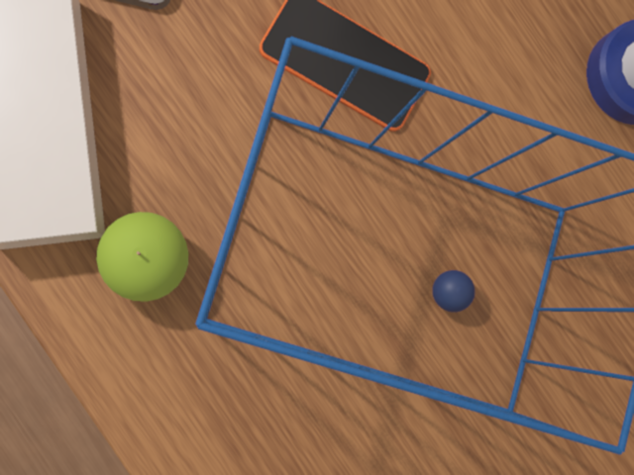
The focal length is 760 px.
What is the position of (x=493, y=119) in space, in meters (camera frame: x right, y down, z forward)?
(0.177, -0.118, 0.760)

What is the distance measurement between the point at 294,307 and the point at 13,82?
316 mm

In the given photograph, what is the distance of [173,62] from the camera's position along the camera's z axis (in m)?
0.722

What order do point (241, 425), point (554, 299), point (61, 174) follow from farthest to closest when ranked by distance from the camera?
point (554, 299)
point (241, 425)
point (61, 174)

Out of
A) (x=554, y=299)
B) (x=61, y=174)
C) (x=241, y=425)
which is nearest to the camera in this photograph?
(x=61, y=174)

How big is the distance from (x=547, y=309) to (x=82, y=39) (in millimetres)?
502

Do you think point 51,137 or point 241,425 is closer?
point 51,137

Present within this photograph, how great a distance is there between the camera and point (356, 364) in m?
0.713

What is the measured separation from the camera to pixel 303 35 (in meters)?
0.733

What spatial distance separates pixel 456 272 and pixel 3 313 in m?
1.043

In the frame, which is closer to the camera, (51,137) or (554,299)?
(51,137)

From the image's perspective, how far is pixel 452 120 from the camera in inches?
29.68

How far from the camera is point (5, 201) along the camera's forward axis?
63.8 centimetres

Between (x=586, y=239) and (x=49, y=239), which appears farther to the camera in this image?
(x=586, y=239)

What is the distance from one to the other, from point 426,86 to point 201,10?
293mm

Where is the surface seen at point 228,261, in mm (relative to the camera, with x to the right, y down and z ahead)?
(-83, 23, 711)

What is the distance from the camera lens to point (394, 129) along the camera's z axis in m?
0.737

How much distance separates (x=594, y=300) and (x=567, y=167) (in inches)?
5.33

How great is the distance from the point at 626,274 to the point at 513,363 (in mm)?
149

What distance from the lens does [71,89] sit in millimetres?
654

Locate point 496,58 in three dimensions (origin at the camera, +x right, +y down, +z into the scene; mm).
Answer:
(181, -180, 766)

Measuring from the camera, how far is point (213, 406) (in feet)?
2.288

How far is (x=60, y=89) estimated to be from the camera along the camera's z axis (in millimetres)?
652
